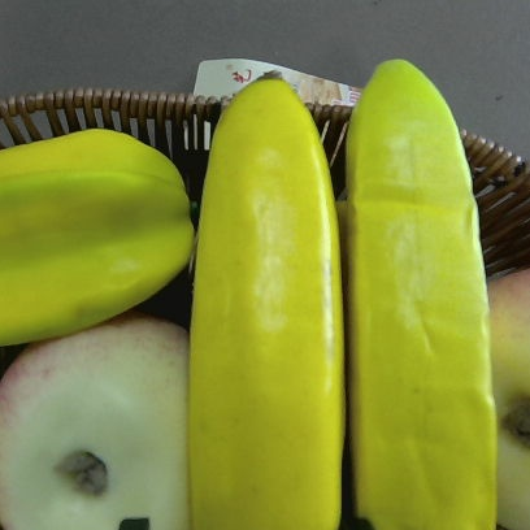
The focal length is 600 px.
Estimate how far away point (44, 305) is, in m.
0.173
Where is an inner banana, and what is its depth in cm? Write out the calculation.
Pixel: (270, 308)
Edges: (192, 311), (342, 311)
Span in the image = 342 - 192 = 150 px
Real span ≈ 3.6 cm
Distance from the camera = focal length × real span / span in the image = 600 × 3.6 / 150 = 14.4 cm
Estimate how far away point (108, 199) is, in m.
0.176
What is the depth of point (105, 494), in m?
0.160
